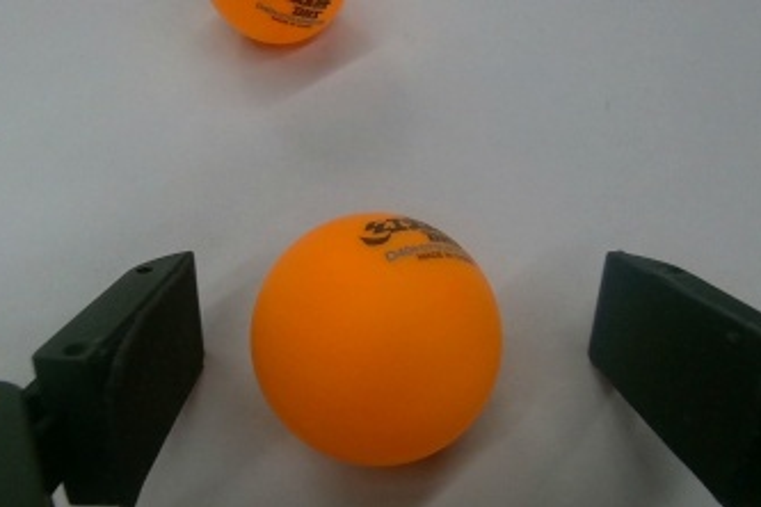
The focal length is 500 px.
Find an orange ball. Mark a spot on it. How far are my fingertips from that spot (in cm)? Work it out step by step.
Where the fingertips would meet: pixel (389, 283), depth ≈ 11.2 cm
Orange ball: pixel (375, 336), depth ≈ 6.6 cm
Forward = object depth - fingertip depth = 6.6 - 11.2 = -4.6 cm
Right of the fingertips ≈ -0.6 cm
Down from the fingertips ≈ 0.6 cm
Straight-line distance = sqrt(forward^2 + right^2 + down^2) = sqrt((-4.6)^2 + (-0.6)^2 + 0.6^2) = 4.7 cm
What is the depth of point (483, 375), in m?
0.071
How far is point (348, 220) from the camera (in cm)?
7.5
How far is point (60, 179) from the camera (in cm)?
12.1
